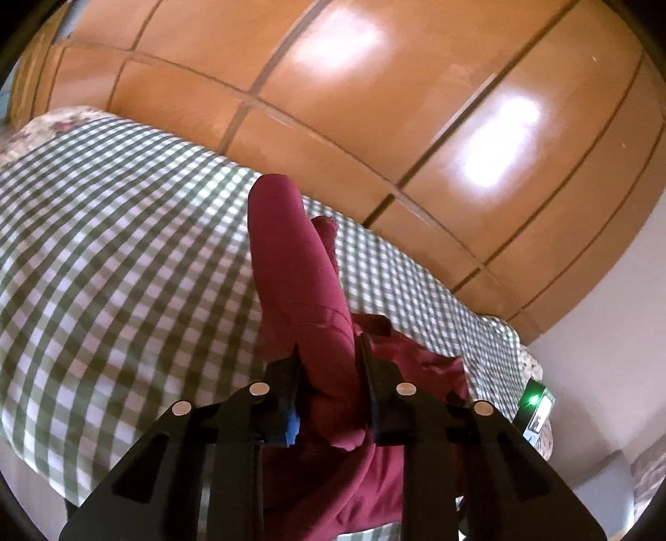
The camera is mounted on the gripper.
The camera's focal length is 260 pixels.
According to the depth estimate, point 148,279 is 214mm from the camera.
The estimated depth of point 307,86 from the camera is 400mm.
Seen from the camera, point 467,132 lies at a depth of 448mm.
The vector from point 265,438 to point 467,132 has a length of 625mm.
